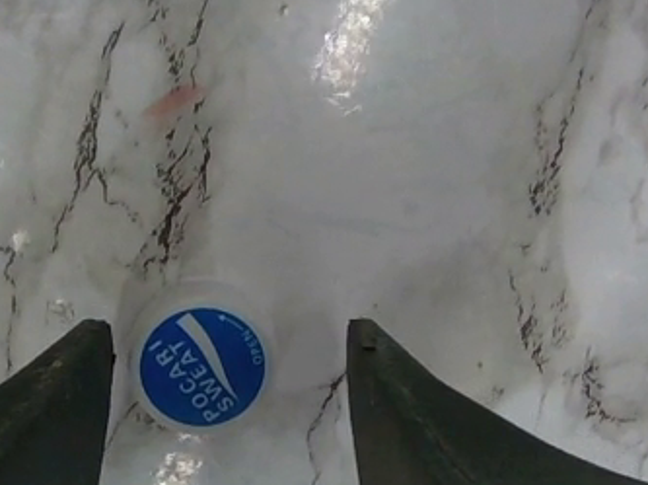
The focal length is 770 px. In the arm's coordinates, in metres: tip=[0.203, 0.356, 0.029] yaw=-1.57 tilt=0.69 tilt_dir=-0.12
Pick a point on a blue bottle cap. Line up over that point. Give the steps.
Blue bottle cap: at (201, 369)
Going straight down, the gripper lands at: (226, 338)
Gap right in the picture ≈ -0.005 m
Gap up in the picture ≈ -0.006 m
Picture right, in the arm's axes = (cos(yaw), sin(yaw)) = (cos(-1.57), sin(-1.57)) = (0.001, -1.000)
Picture up, in the arm's axes = (-sin(yaw), cos(yaw)) = (1.000, 0.001)
Move = gap right × picture right + gap up × picture up = -0.005 × (0.001, -1.000) + (-0.006) × (1.000, 0.001) = (-0.006, 0.005) m
Target = tip + move = (0.203, 0.356) + (-0.006, 0.005) = (0.197, 0.361) m
Length of the move = √((-0.006)² + 0.005²) = 0.008 m
Lined up already (within 0.02 m)? 0.008 < 0.02, so yes
